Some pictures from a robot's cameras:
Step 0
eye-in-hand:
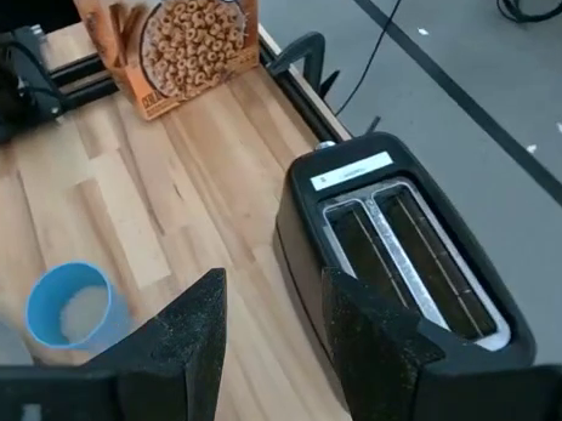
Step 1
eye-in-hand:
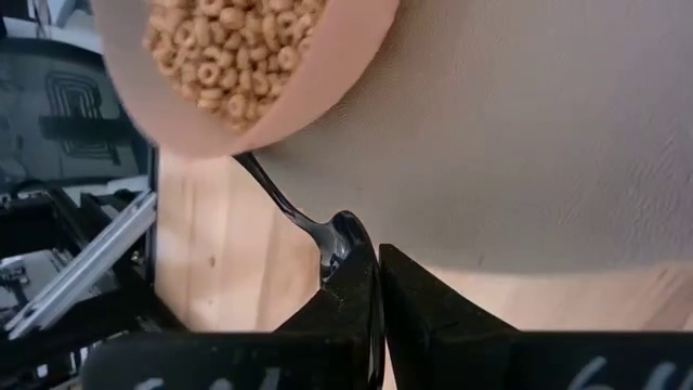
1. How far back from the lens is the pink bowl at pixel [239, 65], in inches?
6.6
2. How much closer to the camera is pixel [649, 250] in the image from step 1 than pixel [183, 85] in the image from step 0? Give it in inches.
17.3
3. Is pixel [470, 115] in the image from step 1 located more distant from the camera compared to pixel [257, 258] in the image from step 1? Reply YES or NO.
NO
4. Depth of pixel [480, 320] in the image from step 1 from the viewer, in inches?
2.4
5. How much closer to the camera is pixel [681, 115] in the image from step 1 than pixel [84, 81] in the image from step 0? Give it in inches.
18.7
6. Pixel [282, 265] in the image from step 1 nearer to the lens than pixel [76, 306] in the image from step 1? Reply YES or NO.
YES
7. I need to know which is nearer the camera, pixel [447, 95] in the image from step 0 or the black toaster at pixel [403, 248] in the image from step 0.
black toaster at pixel [403, 248] in the image from step 0
